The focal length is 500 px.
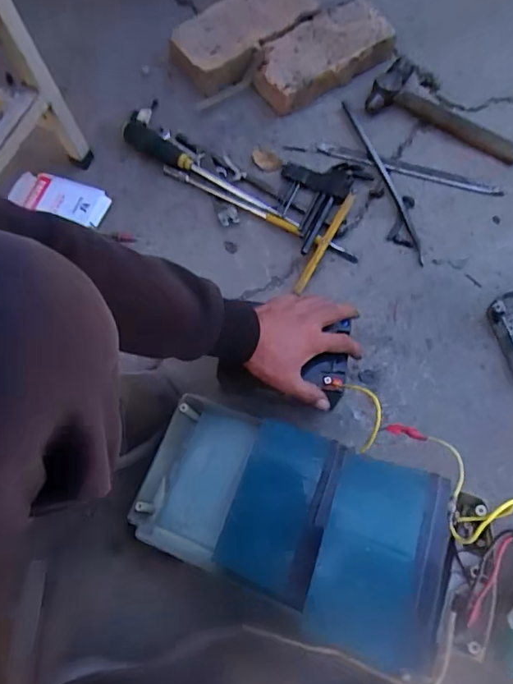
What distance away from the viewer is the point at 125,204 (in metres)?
0.775

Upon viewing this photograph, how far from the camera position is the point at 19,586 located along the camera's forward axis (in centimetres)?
59.3

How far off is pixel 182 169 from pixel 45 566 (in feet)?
1.859

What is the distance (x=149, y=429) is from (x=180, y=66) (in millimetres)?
583

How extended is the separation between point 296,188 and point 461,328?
312 mm

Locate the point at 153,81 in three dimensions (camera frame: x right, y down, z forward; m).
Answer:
(-0.167, -0.422, 0.811)

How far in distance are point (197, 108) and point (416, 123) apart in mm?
351

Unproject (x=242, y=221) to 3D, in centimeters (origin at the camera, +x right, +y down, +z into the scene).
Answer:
(-2.0, -17.8, 73.7)

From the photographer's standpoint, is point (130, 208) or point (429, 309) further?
point (130, 208)

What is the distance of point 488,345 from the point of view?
669 mm

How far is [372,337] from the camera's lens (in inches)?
26.96

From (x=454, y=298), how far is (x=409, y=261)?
8.1 cm

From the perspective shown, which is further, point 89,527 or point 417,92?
point 417,92

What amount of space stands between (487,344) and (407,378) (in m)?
0.119

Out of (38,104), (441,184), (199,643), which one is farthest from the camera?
(441,184)

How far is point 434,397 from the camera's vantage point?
2.149ft

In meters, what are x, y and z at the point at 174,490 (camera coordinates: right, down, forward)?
(-0.101, 0.183, 0.620)

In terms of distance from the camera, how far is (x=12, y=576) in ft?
1.941

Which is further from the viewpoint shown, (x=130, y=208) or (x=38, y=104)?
(x=130, y=208)

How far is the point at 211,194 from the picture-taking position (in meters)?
0.758

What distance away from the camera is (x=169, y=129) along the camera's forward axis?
0.809m

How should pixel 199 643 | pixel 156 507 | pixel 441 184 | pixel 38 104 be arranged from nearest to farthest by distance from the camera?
pixel 199 643 → pixel 156 507 → pixel 38 104 → pixel 441 184

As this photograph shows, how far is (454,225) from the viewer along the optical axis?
736 mm
